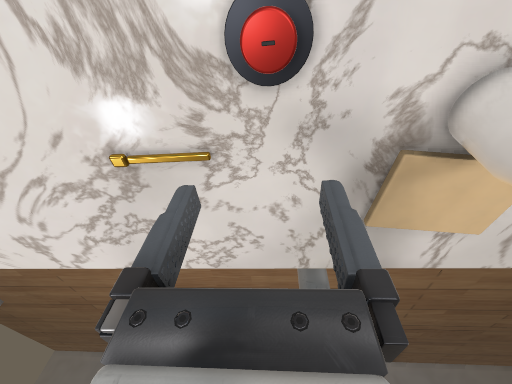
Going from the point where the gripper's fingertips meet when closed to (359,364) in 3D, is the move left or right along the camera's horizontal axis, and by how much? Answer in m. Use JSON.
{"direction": "right", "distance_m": 0.022}

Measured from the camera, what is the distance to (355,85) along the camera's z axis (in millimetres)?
294

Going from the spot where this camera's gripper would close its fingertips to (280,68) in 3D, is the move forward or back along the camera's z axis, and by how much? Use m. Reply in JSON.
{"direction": "forward", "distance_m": 0.122}

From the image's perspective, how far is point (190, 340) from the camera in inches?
2.30

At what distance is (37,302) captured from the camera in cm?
306.7

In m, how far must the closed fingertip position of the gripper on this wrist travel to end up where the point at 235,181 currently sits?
0.278

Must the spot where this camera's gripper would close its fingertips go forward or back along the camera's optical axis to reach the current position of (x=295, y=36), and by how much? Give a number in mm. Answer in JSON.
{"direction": "forward", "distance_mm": 102}

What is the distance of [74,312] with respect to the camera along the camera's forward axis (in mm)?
3228

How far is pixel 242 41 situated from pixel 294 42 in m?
0.054

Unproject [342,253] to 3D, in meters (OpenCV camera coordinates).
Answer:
(0.033, 0.023, 0.087)

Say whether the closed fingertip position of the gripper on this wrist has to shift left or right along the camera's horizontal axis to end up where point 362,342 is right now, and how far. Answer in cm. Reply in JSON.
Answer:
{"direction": "right", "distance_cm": 2.5}

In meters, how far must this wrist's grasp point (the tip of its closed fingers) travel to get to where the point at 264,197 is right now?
0.296

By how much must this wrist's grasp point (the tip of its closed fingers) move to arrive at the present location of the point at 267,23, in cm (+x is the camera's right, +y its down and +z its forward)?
(1.0, -16.8, 9.6)

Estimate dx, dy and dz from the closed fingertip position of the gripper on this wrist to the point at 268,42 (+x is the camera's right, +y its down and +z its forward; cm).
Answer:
(1.2, -15.4, 10.4)

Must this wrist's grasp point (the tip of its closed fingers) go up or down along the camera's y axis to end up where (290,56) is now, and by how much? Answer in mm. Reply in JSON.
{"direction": "up", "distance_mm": 145}

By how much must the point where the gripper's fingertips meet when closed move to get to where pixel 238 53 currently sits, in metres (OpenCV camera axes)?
(-0.021, -0.162, 0.137)

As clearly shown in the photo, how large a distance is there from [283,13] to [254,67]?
55mm

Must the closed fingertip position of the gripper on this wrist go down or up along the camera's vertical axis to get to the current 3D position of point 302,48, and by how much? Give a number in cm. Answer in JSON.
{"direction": "up", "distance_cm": 16.4}

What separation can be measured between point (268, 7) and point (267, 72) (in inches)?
2.22

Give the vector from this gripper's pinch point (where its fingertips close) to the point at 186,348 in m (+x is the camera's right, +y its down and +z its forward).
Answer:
(-0.018, 0.038, -0.073)
